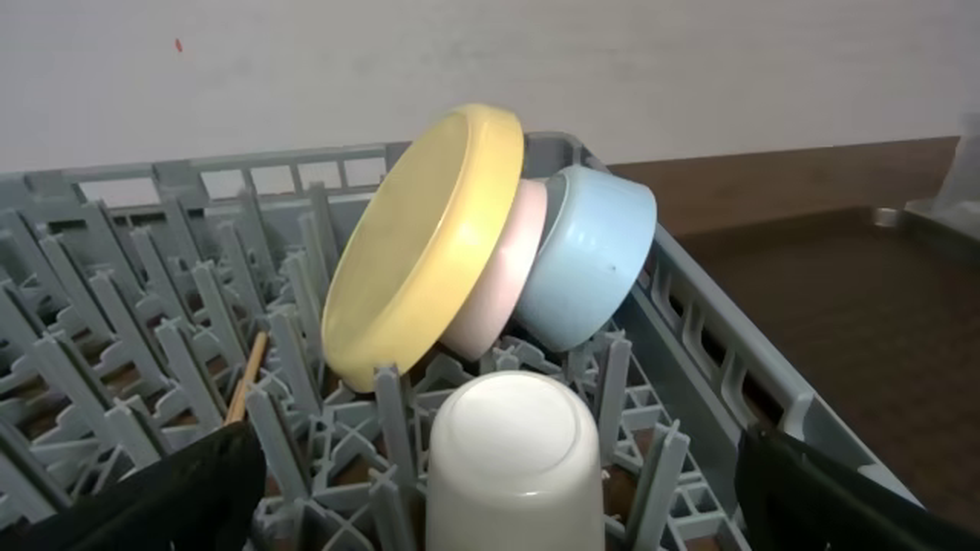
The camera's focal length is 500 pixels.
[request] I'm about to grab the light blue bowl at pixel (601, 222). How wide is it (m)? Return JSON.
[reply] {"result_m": 0.052}
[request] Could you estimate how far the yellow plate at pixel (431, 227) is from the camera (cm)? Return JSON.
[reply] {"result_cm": 22.8}
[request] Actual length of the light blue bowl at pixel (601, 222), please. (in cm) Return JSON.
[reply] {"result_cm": 10.3}
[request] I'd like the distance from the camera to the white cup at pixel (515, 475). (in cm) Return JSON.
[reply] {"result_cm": 15.4}
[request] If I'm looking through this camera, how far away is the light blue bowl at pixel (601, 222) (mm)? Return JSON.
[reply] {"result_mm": 265}
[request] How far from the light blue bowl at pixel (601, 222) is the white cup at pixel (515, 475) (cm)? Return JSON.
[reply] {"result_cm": 15.2}
